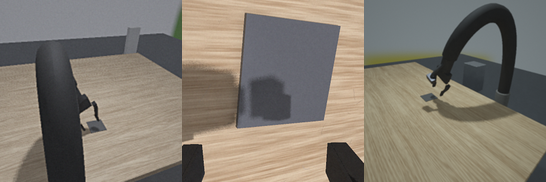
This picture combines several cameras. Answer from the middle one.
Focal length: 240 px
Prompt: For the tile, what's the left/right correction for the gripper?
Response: right: 1.5 centimeters

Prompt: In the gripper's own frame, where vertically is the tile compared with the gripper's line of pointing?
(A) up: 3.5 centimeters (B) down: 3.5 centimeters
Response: (A) up: 3.5 centimeters

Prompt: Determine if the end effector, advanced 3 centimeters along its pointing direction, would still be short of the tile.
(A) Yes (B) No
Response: (A) Yes

